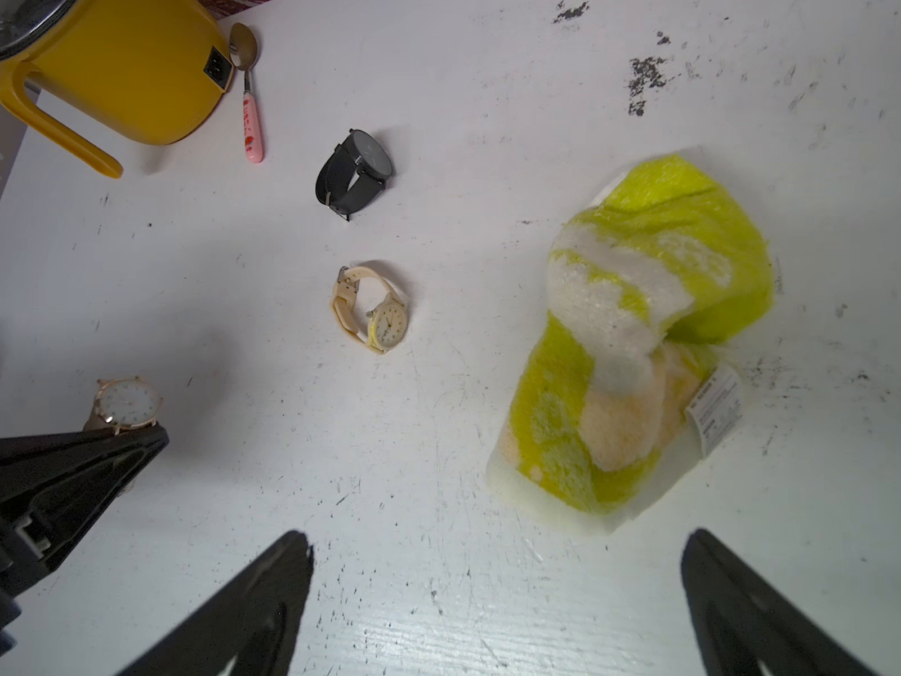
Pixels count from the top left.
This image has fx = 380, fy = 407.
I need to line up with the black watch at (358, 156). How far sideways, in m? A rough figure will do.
Left by 0.11 metres
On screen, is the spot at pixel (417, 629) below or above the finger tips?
Below
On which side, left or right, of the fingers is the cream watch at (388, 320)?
Left
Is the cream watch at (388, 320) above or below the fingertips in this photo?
Above
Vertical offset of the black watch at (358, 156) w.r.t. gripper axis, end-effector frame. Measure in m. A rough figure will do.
Up by 0.07 metres
